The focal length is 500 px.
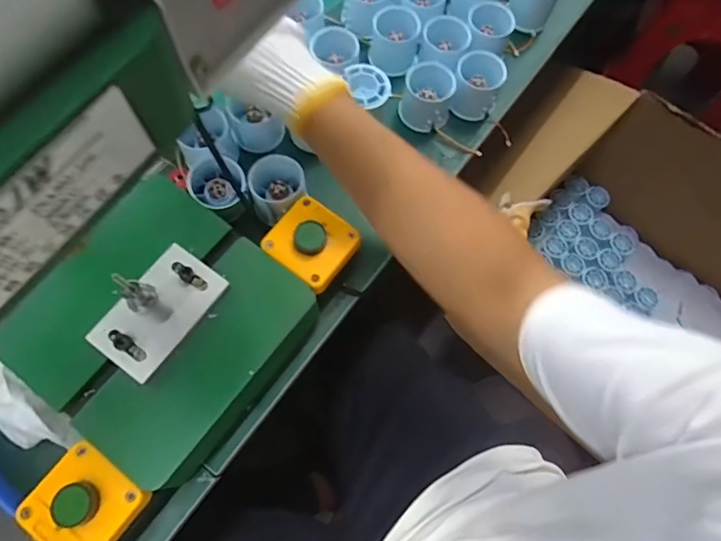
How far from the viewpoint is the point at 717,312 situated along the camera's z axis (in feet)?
3.80

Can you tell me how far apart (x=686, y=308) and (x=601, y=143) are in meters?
0.44

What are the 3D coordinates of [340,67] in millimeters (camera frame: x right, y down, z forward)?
(-21, -211, 514)

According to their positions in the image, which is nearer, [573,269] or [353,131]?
[353,131]

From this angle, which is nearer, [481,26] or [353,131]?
[353,131]

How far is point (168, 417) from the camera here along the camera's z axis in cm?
38.0

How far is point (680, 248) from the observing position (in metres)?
1.36

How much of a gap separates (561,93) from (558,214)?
0.31 m

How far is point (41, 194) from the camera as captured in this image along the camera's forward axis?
140 millimetres

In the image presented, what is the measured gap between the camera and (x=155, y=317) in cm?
39.4

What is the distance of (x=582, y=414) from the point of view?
1.025ft

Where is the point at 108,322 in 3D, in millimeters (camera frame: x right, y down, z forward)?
(-198, 41, 394)

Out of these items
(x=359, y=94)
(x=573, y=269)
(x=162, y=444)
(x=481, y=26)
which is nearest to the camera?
(x=162, y=444)

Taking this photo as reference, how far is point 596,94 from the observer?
3.194 ft

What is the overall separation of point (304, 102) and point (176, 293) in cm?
18.1

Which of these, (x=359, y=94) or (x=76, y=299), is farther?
(x=359, y=94)

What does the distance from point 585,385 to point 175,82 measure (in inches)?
10.74

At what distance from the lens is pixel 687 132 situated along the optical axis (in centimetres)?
98.0

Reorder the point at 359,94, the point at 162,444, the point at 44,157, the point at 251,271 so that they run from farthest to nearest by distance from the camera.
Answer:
1. the point at 359,94
2. the point at 251,271
3. the point at 162,444
4. the point at 44,157

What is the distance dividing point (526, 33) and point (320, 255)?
40.7 cm

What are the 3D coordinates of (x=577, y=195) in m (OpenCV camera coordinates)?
(0.539, -0.188, 1.226)

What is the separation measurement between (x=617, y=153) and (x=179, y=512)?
48.10 inches

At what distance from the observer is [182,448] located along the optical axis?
0.38 metres
